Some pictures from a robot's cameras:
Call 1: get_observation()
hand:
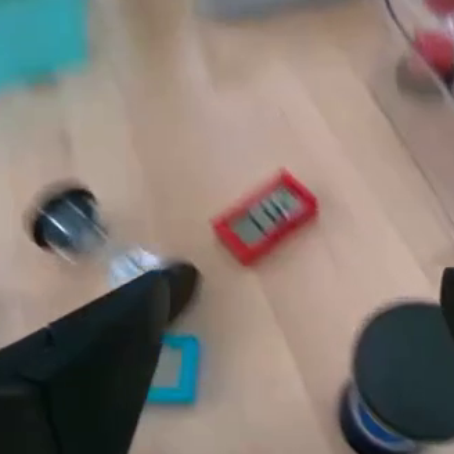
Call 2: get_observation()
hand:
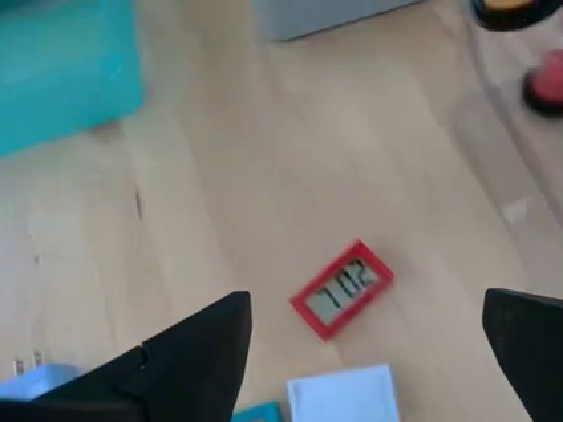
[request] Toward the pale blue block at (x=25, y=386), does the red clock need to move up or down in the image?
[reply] Down.
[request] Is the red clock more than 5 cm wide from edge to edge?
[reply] No.
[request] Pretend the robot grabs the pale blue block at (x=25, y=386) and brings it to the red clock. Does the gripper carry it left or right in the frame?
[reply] Right.
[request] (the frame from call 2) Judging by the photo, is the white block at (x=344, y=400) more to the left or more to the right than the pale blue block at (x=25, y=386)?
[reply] Right.
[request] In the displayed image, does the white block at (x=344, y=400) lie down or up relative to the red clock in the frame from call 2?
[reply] Down.
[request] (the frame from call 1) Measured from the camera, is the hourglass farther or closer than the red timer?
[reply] Closer.
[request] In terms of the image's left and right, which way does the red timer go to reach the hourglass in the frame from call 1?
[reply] Right.
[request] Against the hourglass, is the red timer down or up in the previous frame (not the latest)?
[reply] Up.
